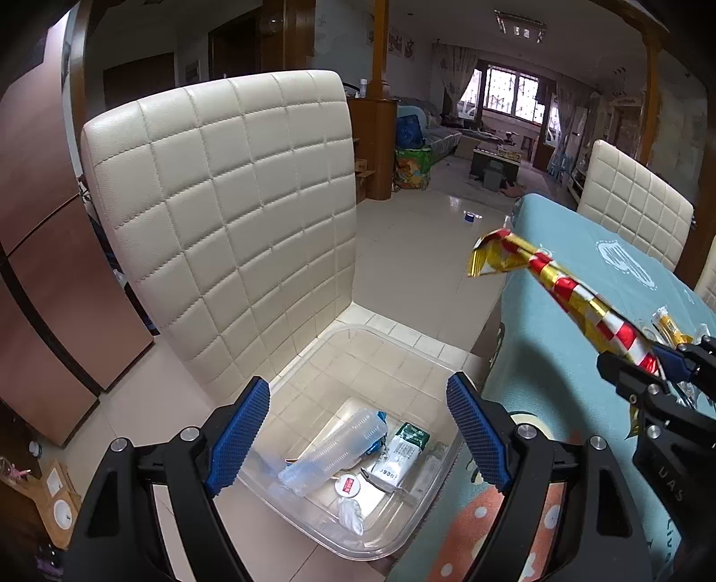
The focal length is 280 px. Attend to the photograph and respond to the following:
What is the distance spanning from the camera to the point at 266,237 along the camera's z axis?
35.5 cm

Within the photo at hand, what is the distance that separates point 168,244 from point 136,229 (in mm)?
42

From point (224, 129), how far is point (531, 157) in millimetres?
6068

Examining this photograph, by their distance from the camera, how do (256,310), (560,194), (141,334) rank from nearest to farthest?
(256,310) → (141,334) → (560,194)

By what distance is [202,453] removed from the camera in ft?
0.207

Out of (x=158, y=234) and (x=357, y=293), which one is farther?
(x=357, y=293)

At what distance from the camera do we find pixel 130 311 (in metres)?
0.901

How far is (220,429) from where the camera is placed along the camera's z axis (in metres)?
0.072

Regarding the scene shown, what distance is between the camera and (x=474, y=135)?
148.62 inches

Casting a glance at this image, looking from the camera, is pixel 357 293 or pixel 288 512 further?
pixel 357 293

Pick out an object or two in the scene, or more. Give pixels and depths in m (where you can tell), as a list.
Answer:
- clear bin [405, 528]
- ribbed see-through plastic bottle [334, 452]
- chair [233, 215]: 0.296 m
- floor tiles [425, 251]: 1.639 m
- tissue wad [351, 515]: 0.304 m

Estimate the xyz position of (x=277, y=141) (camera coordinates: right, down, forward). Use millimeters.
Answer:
(-105, -213, 303)

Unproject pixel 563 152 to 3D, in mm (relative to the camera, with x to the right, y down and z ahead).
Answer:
(3759, -2770, 3394)

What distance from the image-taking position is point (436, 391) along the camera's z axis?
37.4cm

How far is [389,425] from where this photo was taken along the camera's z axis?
435 millimetres

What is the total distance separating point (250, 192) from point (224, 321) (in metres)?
0.171

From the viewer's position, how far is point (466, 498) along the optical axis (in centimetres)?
12.7

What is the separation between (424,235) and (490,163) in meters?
1.683
